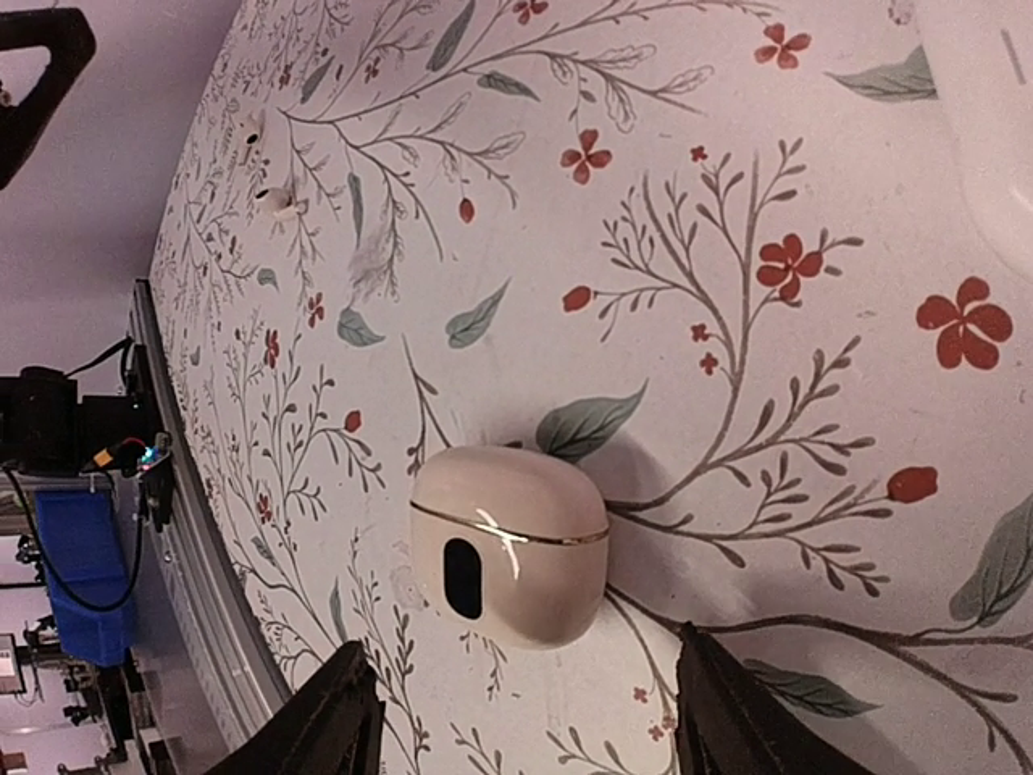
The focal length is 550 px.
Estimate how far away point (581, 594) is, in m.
0.107
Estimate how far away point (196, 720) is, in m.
0.373
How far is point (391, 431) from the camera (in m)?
0.174
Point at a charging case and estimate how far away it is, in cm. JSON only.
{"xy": [510, 525], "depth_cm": 10.9}
